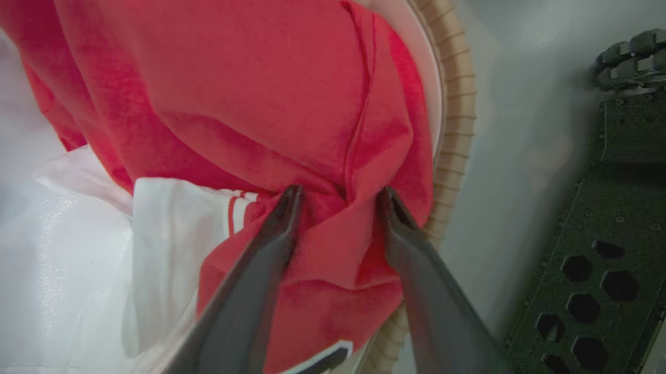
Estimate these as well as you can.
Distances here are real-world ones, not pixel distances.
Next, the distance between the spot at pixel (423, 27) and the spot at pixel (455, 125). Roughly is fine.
0.04 m
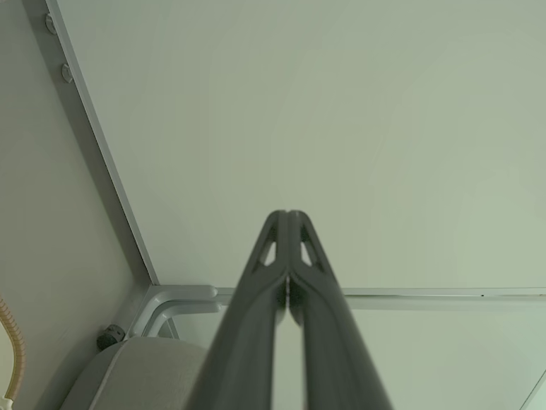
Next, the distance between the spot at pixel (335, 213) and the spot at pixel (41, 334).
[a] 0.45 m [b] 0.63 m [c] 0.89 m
b
